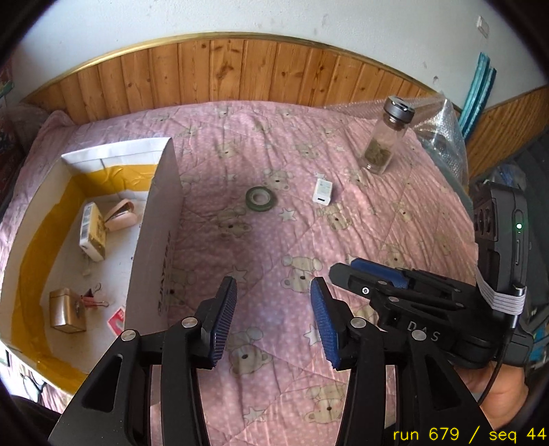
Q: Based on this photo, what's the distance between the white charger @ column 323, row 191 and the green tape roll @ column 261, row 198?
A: 108 millimeters
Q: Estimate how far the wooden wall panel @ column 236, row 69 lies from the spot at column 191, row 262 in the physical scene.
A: 531 millimeters
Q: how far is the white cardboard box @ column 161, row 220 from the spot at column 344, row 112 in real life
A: 661 millimeters
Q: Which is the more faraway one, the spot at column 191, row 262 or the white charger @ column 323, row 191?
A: the white charger @ column 323, row 191
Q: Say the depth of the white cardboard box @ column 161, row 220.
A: 212 millimeters
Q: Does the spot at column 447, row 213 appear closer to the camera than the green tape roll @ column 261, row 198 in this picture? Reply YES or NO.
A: NO
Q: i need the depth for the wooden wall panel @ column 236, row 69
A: 468 millimeters
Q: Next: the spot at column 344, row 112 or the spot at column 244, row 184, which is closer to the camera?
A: the spot at column 244, row 184
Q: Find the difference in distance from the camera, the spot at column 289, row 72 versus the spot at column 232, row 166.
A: 110 millimeters
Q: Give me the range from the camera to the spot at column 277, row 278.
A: 277 millimeters
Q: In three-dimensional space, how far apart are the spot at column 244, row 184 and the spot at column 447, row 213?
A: 516 millimeters
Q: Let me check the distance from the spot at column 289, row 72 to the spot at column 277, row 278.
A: 566 millimeters
